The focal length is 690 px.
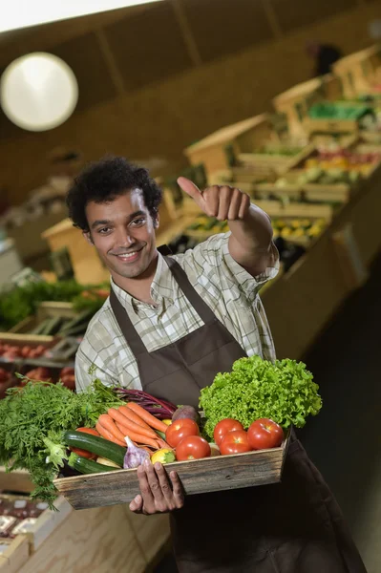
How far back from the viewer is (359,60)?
9.43 metres

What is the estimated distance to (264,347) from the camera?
247 cm

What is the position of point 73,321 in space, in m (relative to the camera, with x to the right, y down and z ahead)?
(-0.82, 0.24, 4.81)

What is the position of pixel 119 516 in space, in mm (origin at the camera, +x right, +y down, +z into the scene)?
(-356, 1157, 3480)

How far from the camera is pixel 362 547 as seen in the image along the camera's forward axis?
357 centimetres

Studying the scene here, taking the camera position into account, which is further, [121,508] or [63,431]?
[121,508]

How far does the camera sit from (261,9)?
12.4 m

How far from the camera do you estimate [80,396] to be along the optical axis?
2.34m

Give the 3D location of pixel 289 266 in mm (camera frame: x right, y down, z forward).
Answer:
(765, -151, 5324)

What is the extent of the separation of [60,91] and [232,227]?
435 cm

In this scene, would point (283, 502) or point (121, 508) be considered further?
point (121, 508)

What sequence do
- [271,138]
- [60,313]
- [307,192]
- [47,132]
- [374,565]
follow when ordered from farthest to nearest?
[47,132] → [271,138] → [307,192] → [60,313] → [374,565]

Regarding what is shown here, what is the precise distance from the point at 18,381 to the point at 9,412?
1.71 meters

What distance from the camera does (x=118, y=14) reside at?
729 cm

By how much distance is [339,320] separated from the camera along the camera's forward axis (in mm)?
5930

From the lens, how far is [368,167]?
270 inches

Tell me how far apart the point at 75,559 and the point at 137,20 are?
9451 millimetres

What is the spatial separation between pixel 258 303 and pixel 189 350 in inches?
12.7

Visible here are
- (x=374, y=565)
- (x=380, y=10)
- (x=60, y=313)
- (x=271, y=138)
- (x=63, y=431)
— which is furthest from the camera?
(x=380, y=10)

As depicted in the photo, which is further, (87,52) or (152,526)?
(87,52)

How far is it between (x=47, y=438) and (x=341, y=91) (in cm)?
793

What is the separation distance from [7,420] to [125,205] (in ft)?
2.68

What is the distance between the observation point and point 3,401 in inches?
94.7
